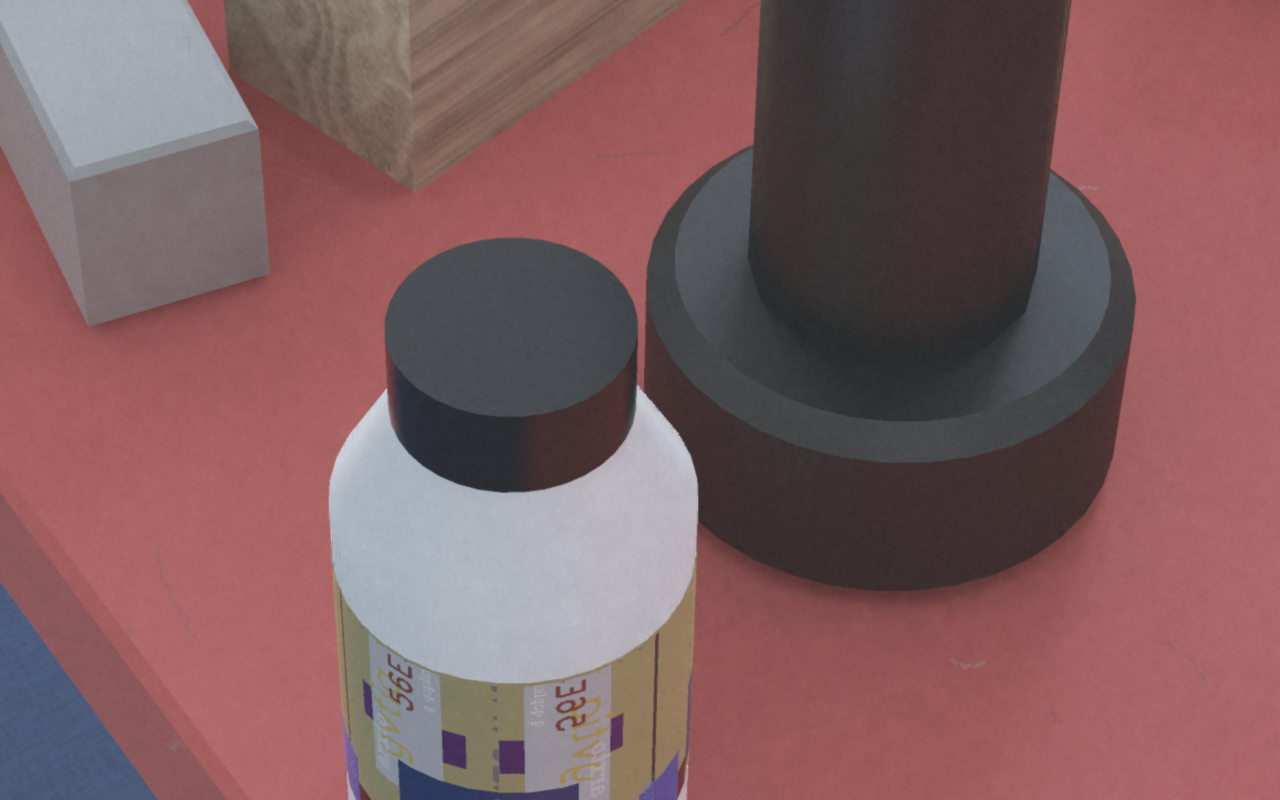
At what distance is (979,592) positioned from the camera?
1.757ft

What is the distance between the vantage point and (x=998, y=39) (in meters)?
0.48

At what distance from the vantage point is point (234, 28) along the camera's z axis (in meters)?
0.60

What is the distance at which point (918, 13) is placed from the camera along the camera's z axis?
472mm

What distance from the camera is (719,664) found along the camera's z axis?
525 millimetres

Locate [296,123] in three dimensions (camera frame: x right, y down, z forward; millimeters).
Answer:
(-56, -45, 603)

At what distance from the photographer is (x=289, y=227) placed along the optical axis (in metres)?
0.59

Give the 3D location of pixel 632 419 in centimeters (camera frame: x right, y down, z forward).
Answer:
(-0.1, 0.2, 44.4)

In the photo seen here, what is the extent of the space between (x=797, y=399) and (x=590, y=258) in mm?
75

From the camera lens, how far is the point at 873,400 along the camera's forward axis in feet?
1.68

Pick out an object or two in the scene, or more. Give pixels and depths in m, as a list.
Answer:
- bottle [514,544]: 0.439 m

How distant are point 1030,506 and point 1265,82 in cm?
12.1

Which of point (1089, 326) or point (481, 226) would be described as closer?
point (1089, 326)

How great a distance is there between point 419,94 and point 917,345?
10.5 cm

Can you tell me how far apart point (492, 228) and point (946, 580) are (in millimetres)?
103

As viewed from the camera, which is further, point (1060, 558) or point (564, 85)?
point (564, 85)

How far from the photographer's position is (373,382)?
0.56 metres

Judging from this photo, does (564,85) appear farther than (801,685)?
Yes
